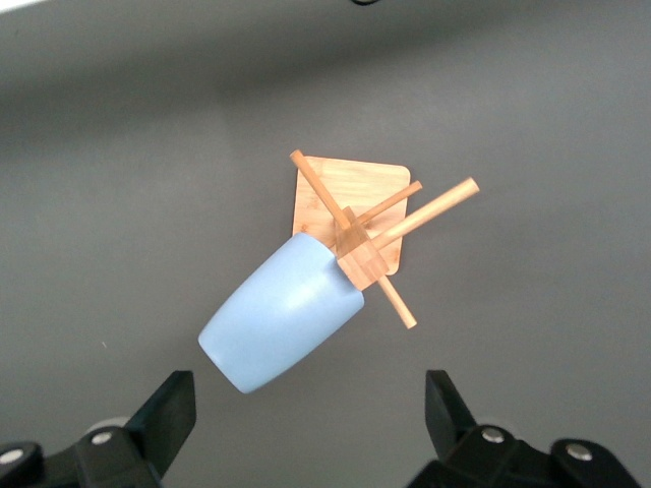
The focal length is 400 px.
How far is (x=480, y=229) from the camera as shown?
0.589 metres

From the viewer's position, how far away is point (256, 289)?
279mm

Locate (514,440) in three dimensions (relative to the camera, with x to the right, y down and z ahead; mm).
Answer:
(49, 52, 104)

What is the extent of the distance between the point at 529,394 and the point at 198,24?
75.2 centimetres

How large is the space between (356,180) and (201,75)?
0.268m

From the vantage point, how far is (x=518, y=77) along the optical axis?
0.554 metres

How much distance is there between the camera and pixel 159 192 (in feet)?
1.926

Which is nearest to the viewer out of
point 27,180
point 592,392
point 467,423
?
point 467,423

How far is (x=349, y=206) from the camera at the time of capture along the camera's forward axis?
575 mm

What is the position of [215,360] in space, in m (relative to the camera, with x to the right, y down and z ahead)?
(-0.076, 0.077, 0.265)

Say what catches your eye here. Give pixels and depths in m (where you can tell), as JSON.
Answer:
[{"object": "rack", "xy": [356, 219]}, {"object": "cup", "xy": [280, 312], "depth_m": 0.270}]

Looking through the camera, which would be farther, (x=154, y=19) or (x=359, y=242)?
(x=154, y=19)

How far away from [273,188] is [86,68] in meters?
0.317

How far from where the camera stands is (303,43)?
0.552 metres

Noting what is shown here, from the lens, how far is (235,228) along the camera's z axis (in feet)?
1.947

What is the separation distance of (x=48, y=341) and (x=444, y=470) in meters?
0.727

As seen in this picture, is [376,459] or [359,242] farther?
[376,459]

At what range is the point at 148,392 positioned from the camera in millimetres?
636
